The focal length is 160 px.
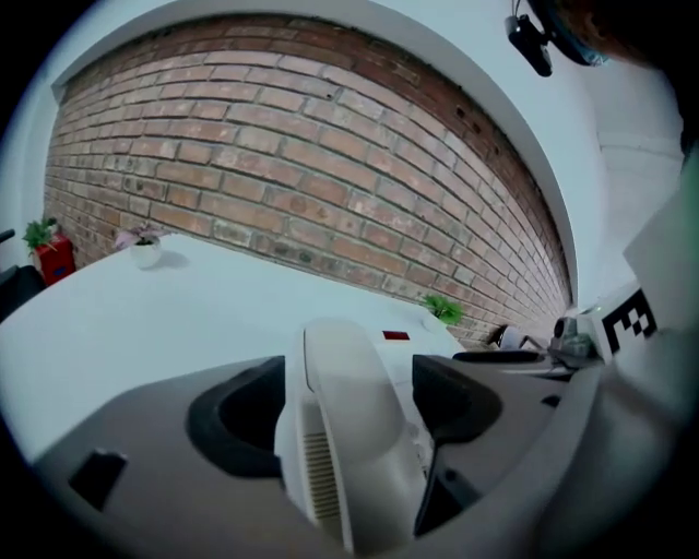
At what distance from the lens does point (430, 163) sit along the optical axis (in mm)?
359

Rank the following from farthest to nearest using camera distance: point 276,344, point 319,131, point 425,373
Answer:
point 319,131 → point 276,344 → point 425,373

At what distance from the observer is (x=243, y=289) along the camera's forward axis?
0.253 metres

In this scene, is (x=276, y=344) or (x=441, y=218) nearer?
(x=276, y=344)

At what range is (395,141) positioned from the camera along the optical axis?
0.326 m

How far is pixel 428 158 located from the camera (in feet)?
1.159

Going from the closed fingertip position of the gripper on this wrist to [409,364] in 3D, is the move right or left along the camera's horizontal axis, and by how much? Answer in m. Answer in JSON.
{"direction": "right", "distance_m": 0.052}

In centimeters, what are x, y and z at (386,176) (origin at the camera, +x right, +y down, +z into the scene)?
(8.7, -24.9, 35.8)

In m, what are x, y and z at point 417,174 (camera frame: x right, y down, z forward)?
(0.174, -0.270, 0.366)

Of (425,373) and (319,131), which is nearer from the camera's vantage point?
(425,373)

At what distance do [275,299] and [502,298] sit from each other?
3.146 ft

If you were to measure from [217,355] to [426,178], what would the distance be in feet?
1.764

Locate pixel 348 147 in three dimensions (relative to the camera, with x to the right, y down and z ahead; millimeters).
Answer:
(-3, -299, 319)

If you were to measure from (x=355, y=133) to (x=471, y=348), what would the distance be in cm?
105.0

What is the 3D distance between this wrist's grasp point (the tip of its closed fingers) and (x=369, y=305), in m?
0.289

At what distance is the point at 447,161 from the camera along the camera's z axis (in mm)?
361

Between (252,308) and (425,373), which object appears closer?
(425,373)

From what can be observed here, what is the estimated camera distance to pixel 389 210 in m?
0.392

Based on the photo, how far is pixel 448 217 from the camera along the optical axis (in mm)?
427

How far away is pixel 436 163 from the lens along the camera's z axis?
0.360 m

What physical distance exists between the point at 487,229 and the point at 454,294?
261mm

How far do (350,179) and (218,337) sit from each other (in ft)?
1.264

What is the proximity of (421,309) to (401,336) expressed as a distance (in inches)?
14.37

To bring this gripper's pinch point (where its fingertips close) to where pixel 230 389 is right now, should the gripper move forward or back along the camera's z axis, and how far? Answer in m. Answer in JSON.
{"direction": "back", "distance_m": 0.068}

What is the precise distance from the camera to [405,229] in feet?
1.376

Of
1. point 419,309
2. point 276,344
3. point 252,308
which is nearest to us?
point 276,344

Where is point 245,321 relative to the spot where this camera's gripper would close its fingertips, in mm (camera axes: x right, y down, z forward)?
(-150, 5, 88)
